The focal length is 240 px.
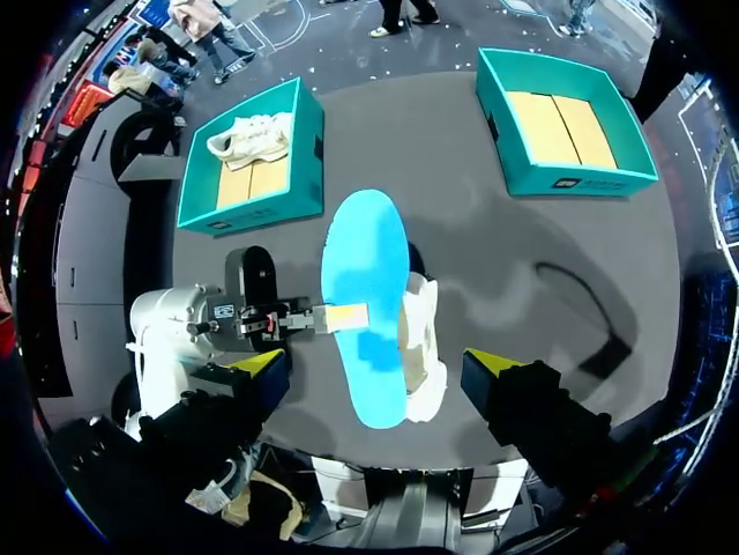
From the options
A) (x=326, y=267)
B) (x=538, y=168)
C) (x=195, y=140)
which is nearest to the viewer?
(x=326, y=267)

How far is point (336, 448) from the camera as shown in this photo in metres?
0.481

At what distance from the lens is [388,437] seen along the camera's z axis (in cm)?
45.3

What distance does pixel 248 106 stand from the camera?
460 mm

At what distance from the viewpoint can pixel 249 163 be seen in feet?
1.912

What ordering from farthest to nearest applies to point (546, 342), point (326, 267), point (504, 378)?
1. point (546, 342)
2. point (326, 267)
3. point (504, 378)

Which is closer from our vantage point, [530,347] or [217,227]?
[530,347]

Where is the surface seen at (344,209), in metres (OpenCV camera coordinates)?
(-0.032, -0.059, 0.253)

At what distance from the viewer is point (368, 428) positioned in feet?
1.529

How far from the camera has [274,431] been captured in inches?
20.72

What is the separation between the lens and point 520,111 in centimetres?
41.6

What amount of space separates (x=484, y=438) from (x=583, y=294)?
377mm

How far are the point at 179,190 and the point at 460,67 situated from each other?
105.5 cm

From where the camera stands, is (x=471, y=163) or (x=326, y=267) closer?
(x=326, y=267)

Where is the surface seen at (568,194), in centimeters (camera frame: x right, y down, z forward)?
(41.9, -15.4, 39.0)

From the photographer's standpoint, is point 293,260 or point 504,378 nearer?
point 504,378

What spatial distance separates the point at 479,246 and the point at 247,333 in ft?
1.352

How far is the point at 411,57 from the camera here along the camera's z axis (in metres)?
0.494

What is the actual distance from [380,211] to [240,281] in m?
0.159

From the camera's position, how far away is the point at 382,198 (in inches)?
9.84

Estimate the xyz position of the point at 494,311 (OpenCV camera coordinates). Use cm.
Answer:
(22.9, 8.7, 42.4)

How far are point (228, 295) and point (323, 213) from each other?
1.106 feet

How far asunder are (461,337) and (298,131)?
20.15 inches
